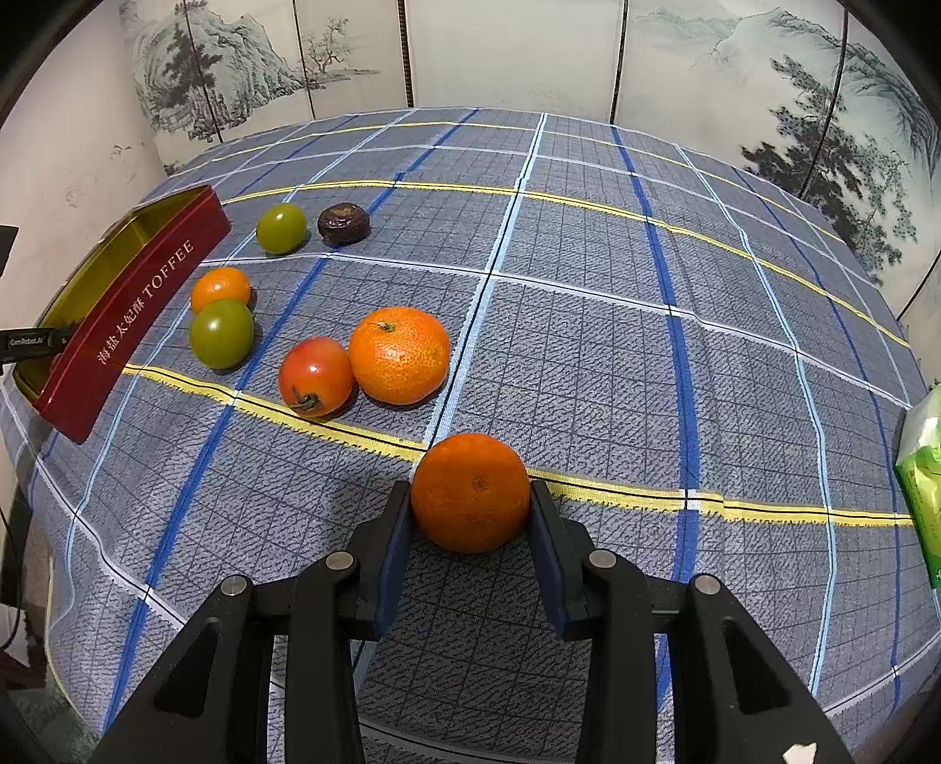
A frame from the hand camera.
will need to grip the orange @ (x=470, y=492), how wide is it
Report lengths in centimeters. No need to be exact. 4 centimeters.
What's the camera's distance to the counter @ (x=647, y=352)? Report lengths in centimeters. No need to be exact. 16 centimeters.
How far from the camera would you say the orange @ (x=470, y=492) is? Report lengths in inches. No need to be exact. 4 inches.
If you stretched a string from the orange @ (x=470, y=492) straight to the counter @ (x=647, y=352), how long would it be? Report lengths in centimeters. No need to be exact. 12 centimeters.
